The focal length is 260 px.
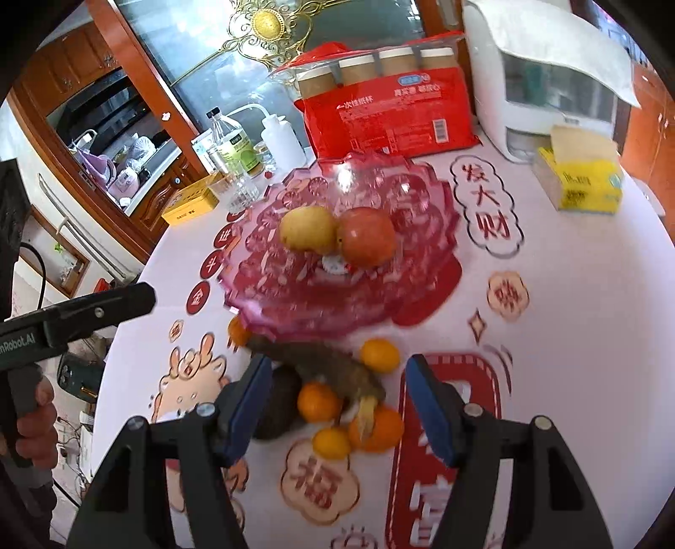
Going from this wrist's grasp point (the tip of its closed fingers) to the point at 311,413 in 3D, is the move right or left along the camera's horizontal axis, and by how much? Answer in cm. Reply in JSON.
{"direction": "left", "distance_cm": 2.4}

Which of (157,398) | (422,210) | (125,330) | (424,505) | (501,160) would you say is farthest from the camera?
(125,330)

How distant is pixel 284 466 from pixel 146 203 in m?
1.51

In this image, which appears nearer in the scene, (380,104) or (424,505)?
(424,505)

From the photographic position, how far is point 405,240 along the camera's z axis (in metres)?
0.29

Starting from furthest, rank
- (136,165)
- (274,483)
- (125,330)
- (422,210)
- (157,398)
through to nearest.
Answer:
1. (136,165)
2. (125,330)
3. (157,398)
4. (422,210)
5. (274,483)

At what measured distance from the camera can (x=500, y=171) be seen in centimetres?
31.8

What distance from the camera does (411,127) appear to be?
0.34m

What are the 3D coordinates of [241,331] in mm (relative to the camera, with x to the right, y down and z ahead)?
(-110, 46, 275)

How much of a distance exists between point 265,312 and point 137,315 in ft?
0.47

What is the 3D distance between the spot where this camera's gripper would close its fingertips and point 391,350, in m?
0.10

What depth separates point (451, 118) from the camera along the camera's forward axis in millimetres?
319

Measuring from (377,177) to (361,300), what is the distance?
176mm

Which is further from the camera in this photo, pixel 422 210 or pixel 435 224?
pixel 422 210

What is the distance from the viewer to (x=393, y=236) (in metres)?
0.26

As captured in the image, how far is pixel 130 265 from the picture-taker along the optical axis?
1.14 metres

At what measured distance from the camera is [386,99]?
0.992ft

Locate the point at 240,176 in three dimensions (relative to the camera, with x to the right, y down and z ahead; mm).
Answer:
(-186, -216, 430)

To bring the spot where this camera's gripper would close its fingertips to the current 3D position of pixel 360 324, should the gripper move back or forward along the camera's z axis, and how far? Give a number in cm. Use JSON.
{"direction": "forward", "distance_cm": 6.4}

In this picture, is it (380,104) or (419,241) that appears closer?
(419,241)

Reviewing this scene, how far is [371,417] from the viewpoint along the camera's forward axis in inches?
6.32

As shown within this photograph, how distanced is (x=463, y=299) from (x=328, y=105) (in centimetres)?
32.5

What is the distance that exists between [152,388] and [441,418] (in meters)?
0.43

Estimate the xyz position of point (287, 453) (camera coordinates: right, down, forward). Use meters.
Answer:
(-0.051, 0.162, 0.217)

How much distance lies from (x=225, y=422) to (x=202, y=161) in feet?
2.29

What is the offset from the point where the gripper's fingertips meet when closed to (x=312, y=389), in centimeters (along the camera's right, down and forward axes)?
(-2.4, 4.9, 8.4)

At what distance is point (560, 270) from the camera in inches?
8.46
